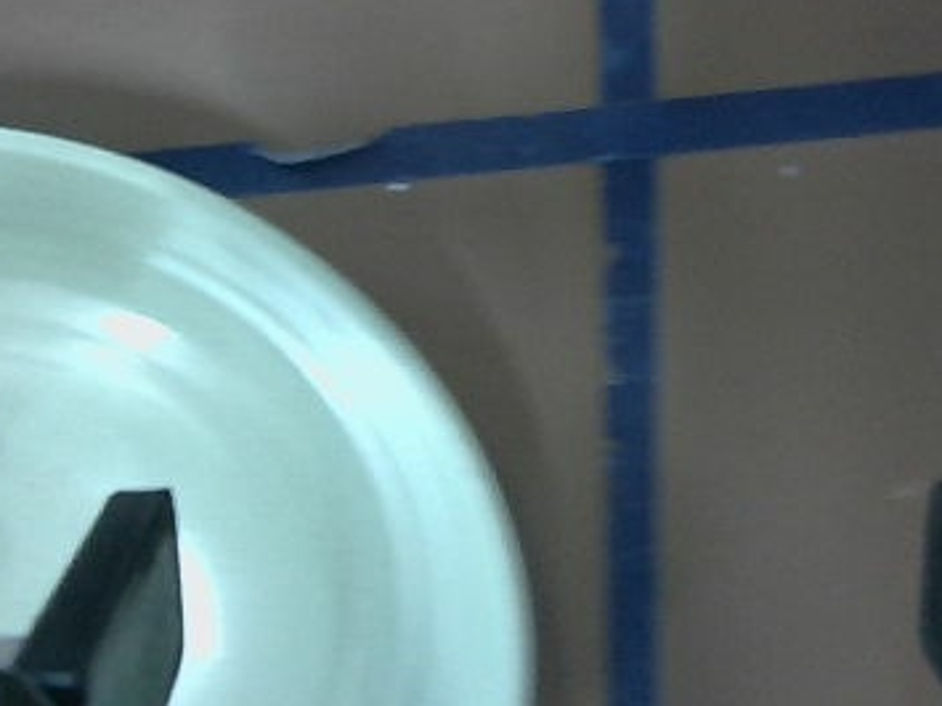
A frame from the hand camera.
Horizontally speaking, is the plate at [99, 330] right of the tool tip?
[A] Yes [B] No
[B] No
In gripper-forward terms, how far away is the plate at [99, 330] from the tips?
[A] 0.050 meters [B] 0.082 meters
[A] 0.050 meters
